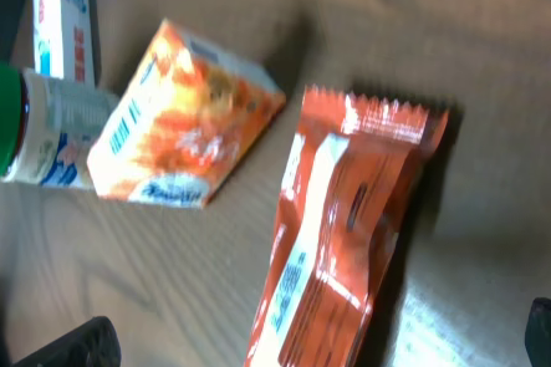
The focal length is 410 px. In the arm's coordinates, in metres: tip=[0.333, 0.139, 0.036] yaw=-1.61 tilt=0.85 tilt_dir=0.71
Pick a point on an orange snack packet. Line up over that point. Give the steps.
Orange snack packet: pixel (367, 139)
Spot straight below the gripper: (404, 320)
Offset right in the picture ~ -0.003 m
Offset up in the picture ~ 0.059 m
Picture right, in the arm's axes = (cos(yaw), sin(yaw)) = (cos(-1.61), sin(-1.61)) = (-0.039, -0.999)
Picture up, in the arm's axes = (-sin(yaw), cos(yaw)) = (0.999, -0.039)
Move = offset right * picture right + offset up * picture up = -0.003 * (-0.039, -0.999) + 0.059 * (0.999, -0.039) = (0.059, 0.001) m
Target = tip + move = (0.333, 0.139) + (0.059, 0.001) = (0.392, 0.140) m
Distance to move = sqrt(0.059**2 + 0.001**2) = 0.059 m
Already lined up (within 0.02 m)? 0.059 >= 0.02, so no
